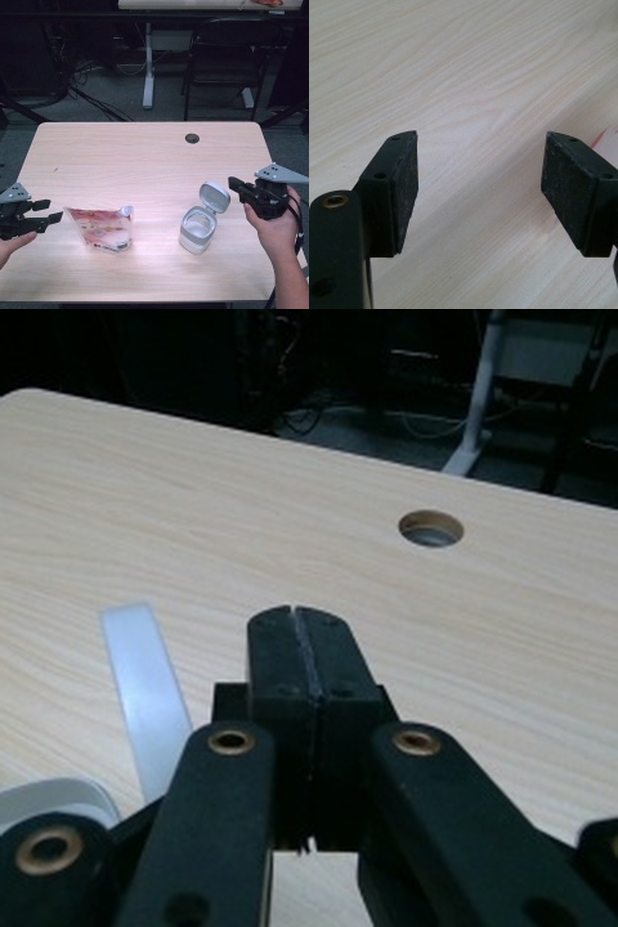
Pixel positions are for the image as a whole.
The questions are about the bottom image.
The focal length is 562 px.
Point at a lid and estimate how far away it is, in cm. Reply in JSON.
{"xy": [143, 696], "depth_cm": 10.9}
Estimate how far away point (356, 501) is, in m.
0.469
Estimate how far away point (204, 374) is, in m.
1.578
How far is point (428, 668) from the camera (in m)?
0.337
